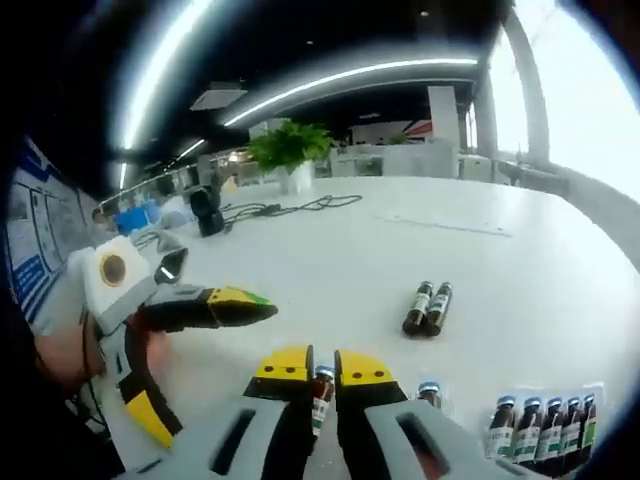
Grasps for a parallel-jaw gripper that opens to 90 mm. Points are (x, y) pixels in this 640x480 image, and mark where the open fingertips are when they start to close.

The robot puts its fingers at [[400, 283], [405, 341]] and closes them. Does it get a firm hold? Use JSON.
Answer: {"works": false, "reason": "slips"}

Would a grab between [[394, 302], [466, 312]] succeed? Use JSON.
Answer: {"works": true}

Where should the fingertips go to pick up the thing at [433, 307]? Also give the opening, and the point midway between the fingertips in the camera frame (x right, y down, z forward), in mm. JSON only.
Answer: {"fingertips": [[403, 303], [457, 314]], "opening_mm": 59, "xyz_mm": [100, 64, 191]}

